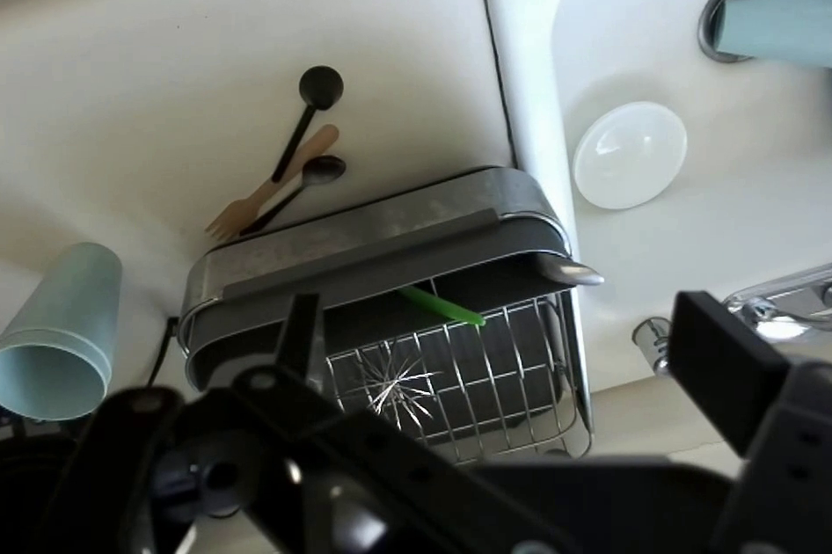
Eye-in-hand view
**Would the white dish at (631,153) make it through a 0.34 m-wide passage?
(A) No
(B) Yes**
(B)

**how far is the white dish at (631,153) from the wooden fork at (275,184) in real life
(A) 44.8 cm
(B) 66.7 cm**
(A)

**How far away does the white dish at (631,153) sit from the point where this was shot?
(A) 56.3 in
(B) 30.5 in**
(B)

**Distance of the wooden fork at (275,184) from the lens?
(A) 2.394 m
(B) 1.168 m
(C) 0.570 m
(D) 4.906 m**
(C)

